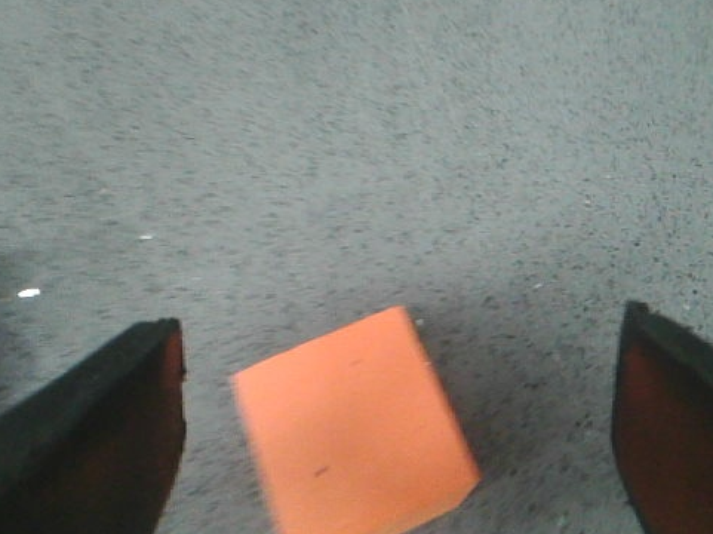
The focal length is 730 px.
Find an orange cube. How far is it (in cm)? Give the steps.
Location: (355, 435)
Endpoints: (262, 479), (445, 398)
Apparent span = sqrt((445 - 262)^2 + (479 - 398)^2) = 200 px
Physical span: about 6.1 cm
Depth = focal length * physical span / apparent span = 730 * 6.1 / 200 = 22.3 cm
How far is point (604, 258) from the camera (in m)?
0.33
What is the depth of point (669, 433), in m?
0.10
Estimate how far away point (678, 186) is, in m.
0.35
